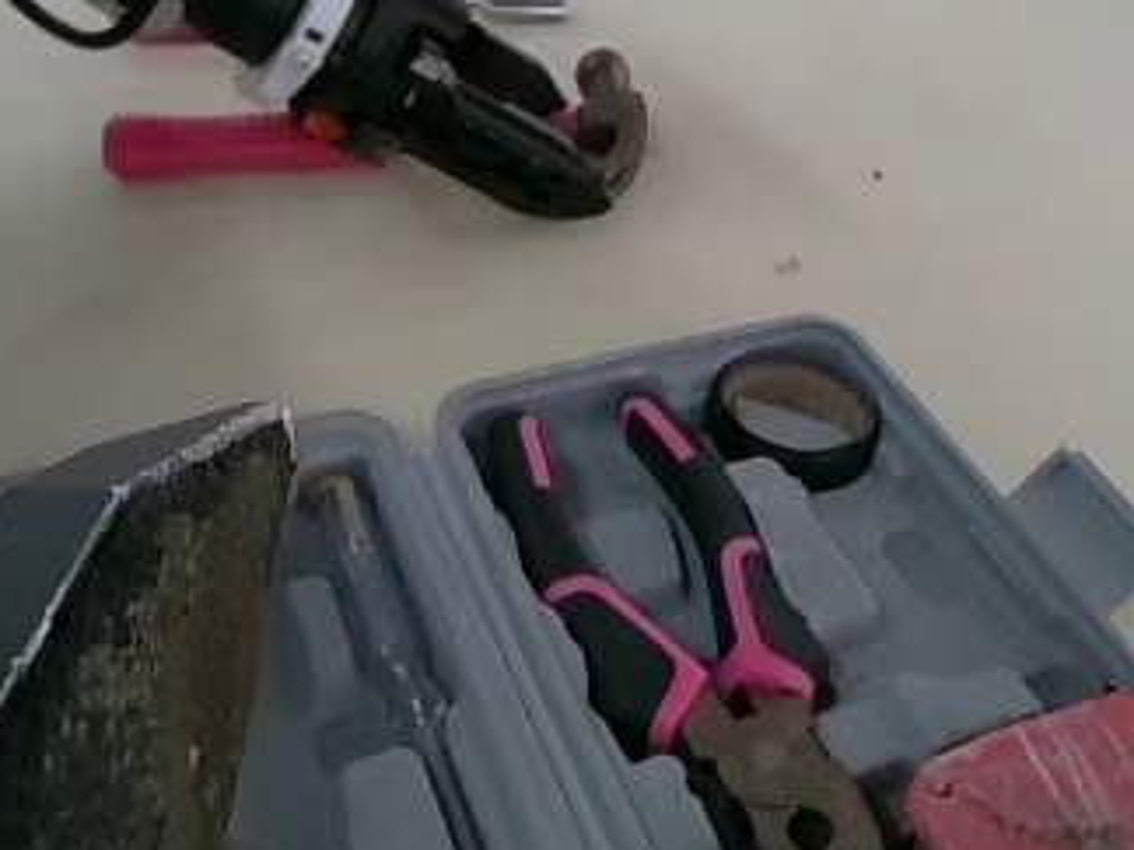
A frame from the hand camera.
the black tape roll measured width (centimetres): 4.1
